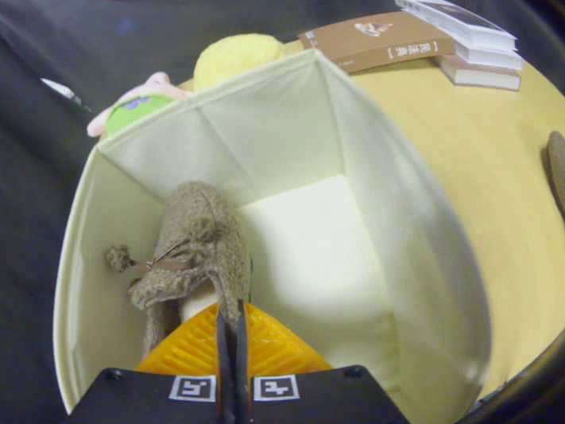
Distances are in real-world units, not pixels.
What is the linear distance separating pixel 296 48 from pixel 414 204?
0.50m

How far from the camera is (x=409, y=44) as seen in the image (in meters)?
0.29

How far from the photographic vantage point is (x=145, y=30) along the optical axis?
455 millimetres

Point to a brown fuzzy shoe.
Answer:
(195, 248)

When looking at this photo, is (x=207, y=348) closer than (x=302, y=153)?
Yes

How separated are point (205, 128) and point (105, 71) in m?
0.68

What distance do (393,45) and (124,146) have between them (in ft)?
1.35

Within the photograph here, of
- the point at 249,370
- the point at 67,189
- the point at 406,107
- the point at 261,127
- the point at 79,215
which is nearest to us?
the point at 249,370

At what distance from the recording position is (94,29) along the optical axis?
388 millimetres

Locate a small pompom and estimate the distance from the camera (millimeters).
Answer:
[117,258], 156 millimeters

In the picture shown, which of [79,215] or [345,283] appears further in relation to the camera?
[345,283]

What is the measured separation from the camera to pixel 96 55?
18.16 inches

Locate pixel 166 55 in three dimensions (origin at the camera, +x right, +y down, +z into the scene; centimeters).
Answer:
(-29.7, -50.1, 54.4)

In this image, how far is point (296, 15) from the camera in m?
0.51

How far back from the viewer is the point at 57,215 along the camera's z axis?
424 mm

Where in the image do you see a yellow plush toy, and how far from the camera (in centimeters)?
[237, 57], 31.4 centimeters

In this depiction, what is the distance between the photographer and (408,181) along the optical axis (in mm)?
112

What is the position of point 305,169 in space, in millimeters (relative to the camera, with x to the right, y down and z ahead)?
(24, -48, 257)

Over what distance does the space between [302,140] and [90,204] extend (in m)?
0.18

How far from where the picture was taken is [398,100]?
324 millimetres
